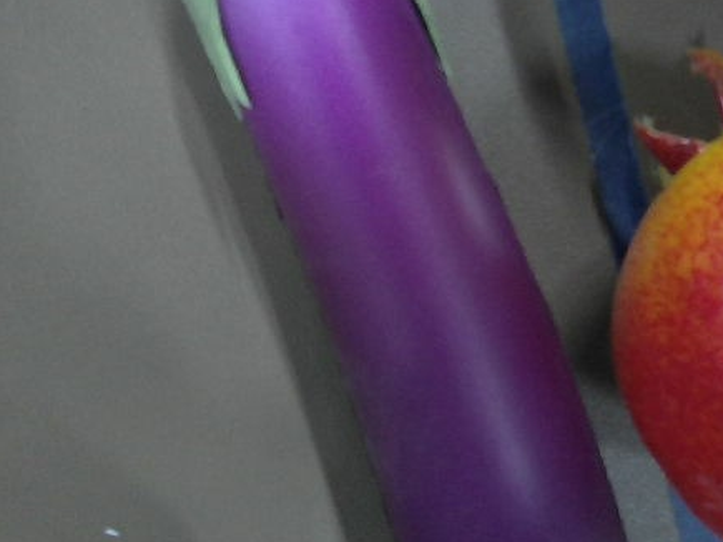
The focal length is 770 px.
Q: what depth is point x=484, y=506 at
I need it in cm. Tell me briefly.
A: It's about 12.5cm away.
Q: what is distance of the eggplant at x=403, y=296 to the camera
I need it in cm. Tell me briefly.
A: Somewhere near 12.6cm.
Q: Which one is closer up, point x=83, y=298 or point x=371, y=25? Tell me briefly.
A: Point x=371, y=25, I think.
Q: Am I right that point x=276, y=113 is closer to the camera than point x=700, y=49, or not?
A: Yes.
